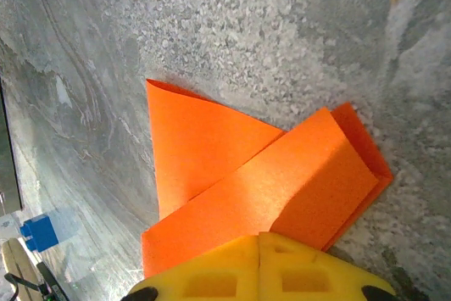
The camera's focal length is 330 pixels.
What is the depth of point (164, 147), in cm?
11.5
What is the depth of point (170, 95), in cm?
10.3
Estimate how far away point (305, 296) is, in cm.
6.1
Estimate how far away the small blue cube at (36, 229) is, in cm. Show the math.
Real size: about 3.5 cm
Endpoints: (32, 218), (45, 249)
Size in pixels = sqrt((45 - 32)^2 + (249 - 218)^2) = 34 px
Depth = focal length * real size / size in pixels = 330 * 3.5 / 34 = 34.0 cm
